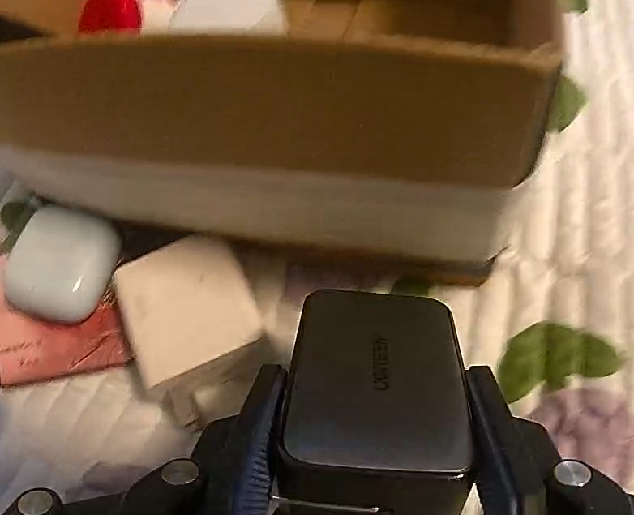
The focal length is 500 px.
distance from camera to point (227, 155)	13.3 cm.
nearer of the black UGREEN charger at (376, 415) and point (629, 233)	The black UGREEN charger at (376, 415).
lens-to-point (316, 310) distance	12.4 cm.
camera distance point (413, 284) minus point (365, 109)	7.8 cm.
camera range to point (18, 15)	17.1 cm.
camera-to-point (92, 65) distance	11.3 cm.
